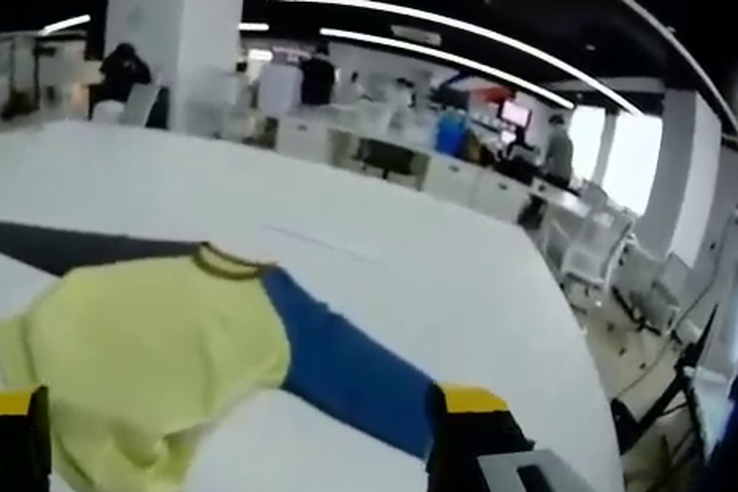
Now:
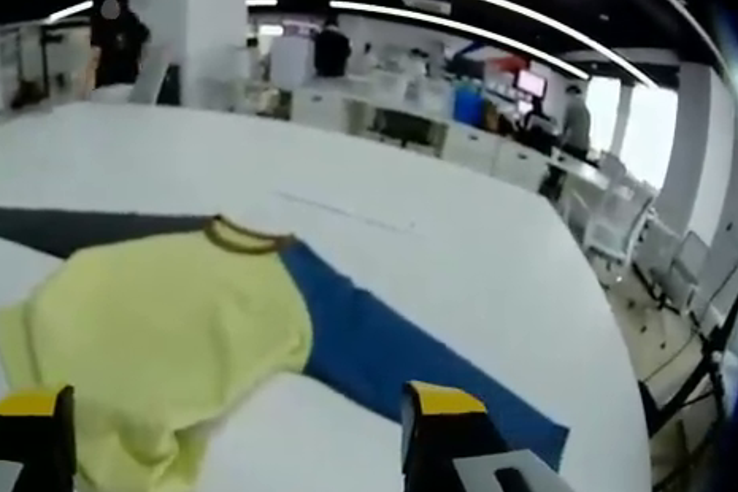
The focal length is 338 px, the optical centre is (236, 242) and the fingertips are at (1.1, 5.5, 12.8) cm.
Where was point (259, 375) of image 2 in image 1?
[242, 390]
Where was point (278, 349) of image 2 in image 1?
[259, 367]
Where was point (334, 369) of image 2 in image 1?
[311, 386]
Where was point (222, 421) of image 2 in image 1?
[209, 430]
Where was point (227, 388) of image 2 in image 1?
[213, 400]
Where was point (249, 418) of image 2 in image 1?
[234, 428]
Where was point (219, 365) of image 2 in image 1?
[205, 380]
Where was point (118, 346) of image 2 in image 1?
[111, 360]
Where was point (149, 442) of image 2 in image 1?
[142, 446]
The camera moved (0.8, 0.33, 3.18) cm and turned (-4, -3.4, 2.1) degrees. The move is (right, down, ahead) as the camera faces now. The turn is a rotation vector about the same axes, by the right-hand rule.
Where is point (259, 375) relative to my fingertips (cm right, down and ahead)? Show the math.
Same point in image 1: (242, 390)
Lens distortion: too large to triangulate
Depth ≈ 27.8 cm
Right of the camera ≈ 2.0 cm
Down from the camera ≈ 11.6 cm
Offset = (right, down, depth) - fingertips = (2.0, 11.6, 27.8) - (1.1, 5.5, 12.8) = (0.9, 6.1, 15.0) cm
Between the fingers? no
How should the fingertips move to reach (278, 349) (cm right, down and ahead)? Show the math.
Same point in image 1: (259, 367)
Lens distortion: small
Without the rotation = (259, 367) rotated by (4, 3.4, -2.1) degrees = (283, 340)
Disparity in y = 340 - 349 = -9 px, too small to triangulate
Depth ≈ 30.4 cm
Right of the camera ≈ 4.0 cm
Down from the camera ≈ 10.1 cm
Offset = (right, down, depth) - fingertips = (4.0, 10.1, 30.4) - (1.1, 5.5, 12.8) = (2.9, 4.6, 17.6) cm
Between the fingers? no
